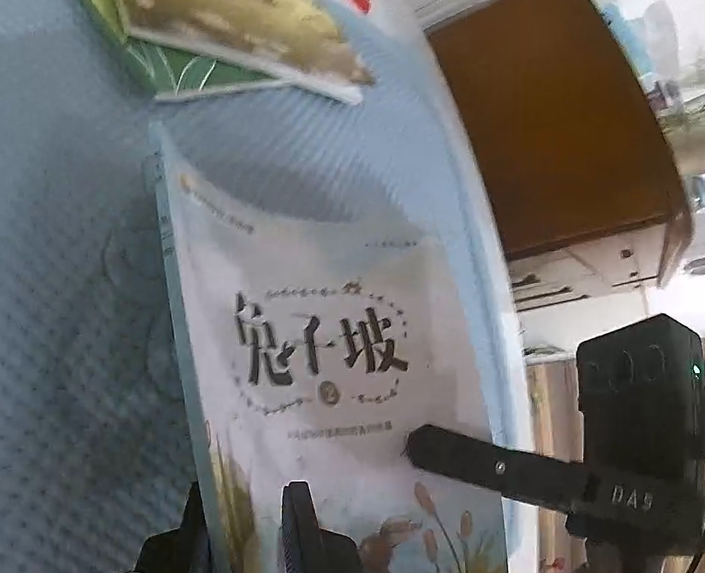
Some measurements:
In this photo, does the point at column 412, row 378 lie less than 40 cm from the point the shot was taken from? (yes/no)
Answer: Yes
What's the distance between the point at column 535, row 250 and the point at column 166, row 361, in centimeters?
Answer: 49.3 cm
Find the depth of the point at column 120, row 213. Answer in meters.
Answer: 0.153 m
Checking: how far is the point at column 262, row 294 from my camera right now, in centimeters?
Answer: 17.5 cm
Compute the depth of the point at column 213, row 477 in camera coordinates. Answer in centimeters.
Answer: 9.8 cm
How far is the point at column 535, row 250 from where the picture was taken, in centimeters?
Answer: 54.2 cm
